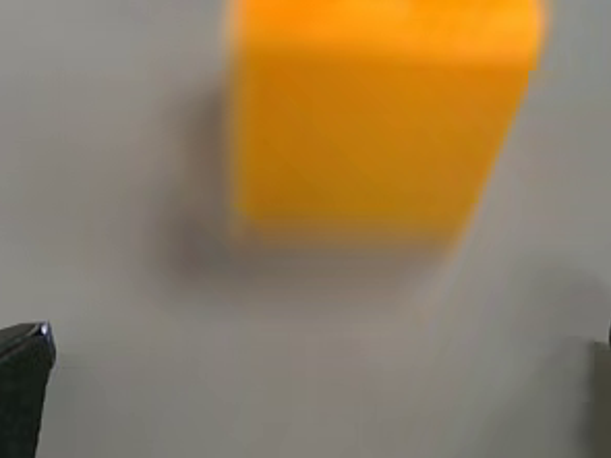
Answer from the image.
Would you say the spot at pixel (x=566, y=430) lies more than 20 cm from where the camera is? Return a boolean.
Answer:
False
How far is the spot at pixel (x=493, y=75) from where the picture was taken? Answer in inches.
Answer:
3.6 in.
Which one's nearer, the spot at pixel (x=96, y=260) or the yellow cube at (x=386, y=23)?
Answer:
The yellow cube at (x=386, y=23).
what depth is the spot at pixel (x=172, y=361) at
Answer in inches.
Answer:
4.2 in.
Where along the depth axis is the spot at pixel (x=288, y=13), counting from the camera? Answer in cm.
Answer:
8.9 cm.
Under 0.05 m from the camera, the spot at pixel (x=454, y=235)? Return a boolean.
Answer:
False
